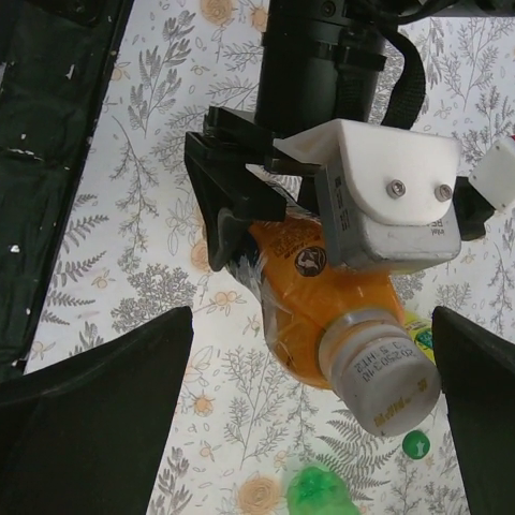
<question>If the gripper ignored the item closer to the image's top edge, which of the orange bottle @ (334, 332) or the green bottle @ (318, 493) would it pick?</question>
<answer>the green bottle</answer>
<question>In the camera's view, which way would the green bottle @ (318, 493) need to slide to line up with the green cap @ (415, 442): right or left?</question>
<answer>right</answer>
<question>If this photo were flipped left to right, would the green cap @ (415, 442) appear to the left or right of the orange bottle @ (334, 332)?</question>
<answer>left</answer>
